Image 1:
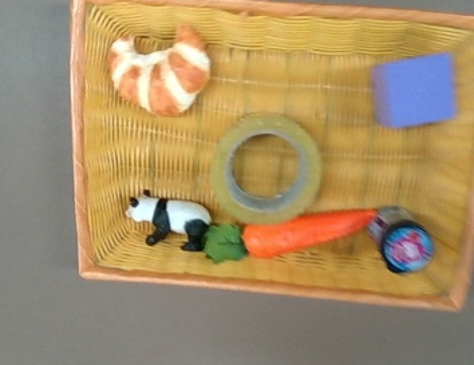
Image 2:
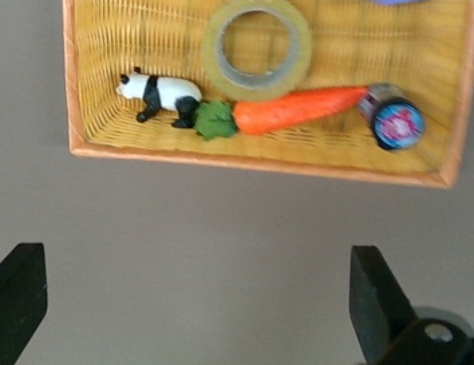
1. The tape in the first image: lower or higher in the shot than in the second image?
lower
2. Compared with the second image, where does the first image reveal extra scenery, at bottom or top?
top
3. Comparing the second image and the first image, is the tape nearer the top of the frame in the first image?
no
